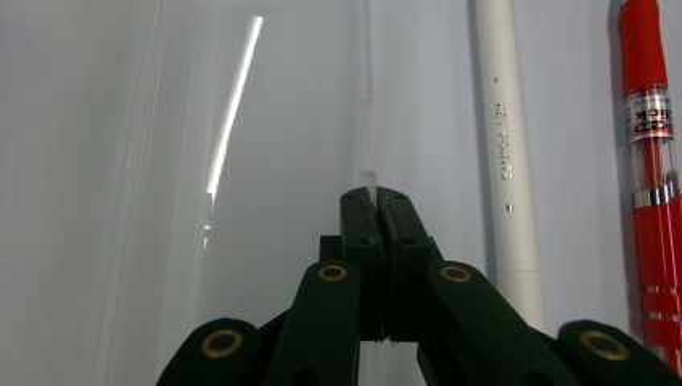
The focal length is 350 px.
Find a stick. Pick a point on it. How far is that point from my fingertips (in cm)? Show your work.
Where the fingertips would meet: at (370, 216), depth ~ 11.4 cm
Stick: at (504, 151), depth ~ 12.1 cm
Forward = object depth - fingertip depth = 12.1 - 11.4 = 0.7 cm
Right of the fingertips ~ 4.7 cm
Down from the fingertips ~ -2.2 cm
Total distance = sqrt(forward**2 + right**2 + down**2) = sqrt(0.7**2 + 4.7**2 + (-2.2)**2) = 5.2 cm
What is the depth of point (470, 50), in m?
0.142
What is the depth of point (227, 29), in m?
0.158
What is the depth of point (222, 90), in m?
0.151
